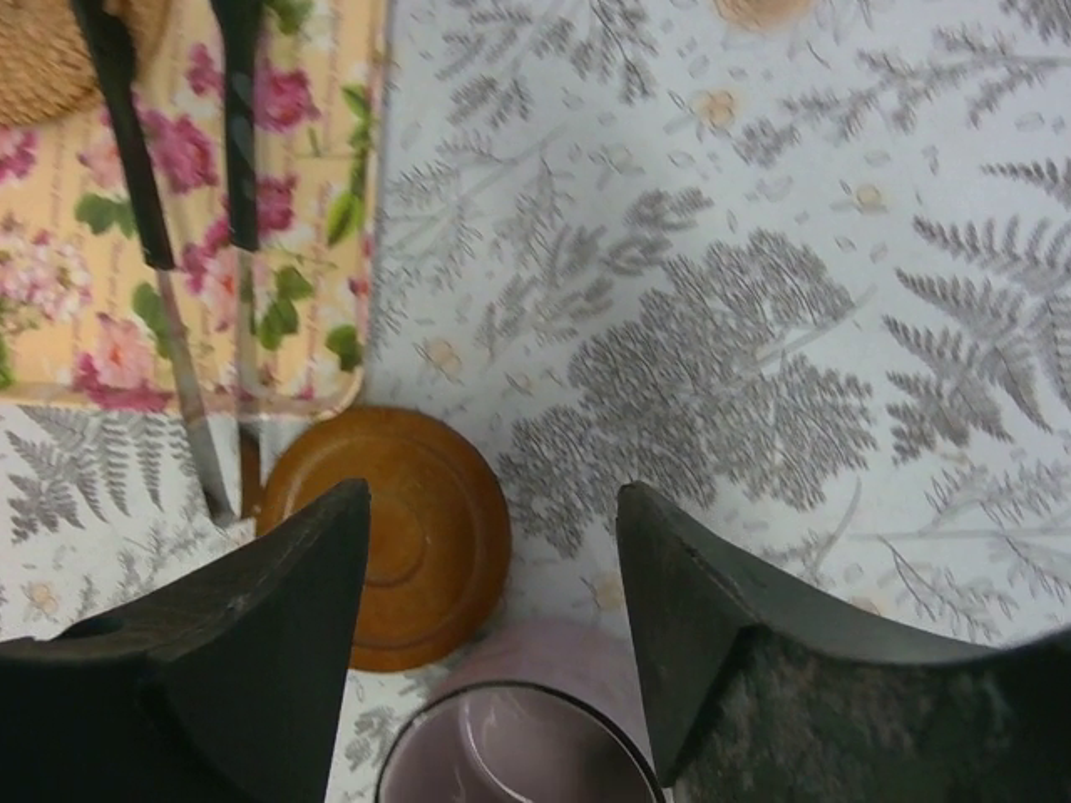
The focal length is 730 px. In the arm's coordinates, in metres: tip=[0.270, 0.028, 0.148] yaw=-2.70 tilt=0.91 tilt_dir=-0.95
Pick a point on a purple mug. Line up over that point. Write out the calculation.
Purple mug: pixel (526, 731)
Where the gripper would land: (573, 460)
Gap right in the picture ≈ -0.017 m
Gap up in the picture ≈ -0.107 m
Picture right, in the arm's axes = (cos(yaw), sin(yaw)) = (cos(-2.70), sin(-2.70)) = (-0.904, -0.427)
Picture up, in the arm's axes = (-sin(yaw), cos(yaw)) = (0.427, -0.904)
Move = gap right * picture right + gap up * picture up = -0.017 * (-0.904, -0.427) + (-0.107) * (0.427, -0.904) = (-0.030, 0.104) m
Target = tip + move = (0.270, 0.028) + (-0.030, 0.104) = (0.240, 0.132) m
Distance to move = sqrt((-0.030)^2 + 0.104^2) = 0.108 m
Lined up before moving (within 0.02 m)? 0.108 >= 0.02, so no
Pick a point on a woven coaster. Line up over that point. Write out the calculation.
Woven coaster: pixel (2, 57)
Where the gripper would land: (573, 460)
Gap right in the picture ≈ -0.254 m
Gap up in the picture ≈ 0.180 m
Picture right, in the arm's axes = (cos(yaw), sin(yaw)) = (cos(-2.70), sin(-2.70)) = (-0.904, -0.427)
Picture up, in the arm's axes = (-sin(yaw), cos(yaw)) = (0.427, -0.904)
Move = gap right * picture right + gap up * picture up = -0.254 * (-0.904, -0.427) + 0.180 * (0.427, -0.904) = (0.306, -0.054) m
Target = tip + move = (0.270, 0.028) + (0.306, -0.054) = (0.576, -0.026) m
Distance to move = sqrt(0.306^2 + (-0.054)^2) = 0.311 m
Lined up before moving (within 0.02 m)? 0.311 >= 0.02, so no
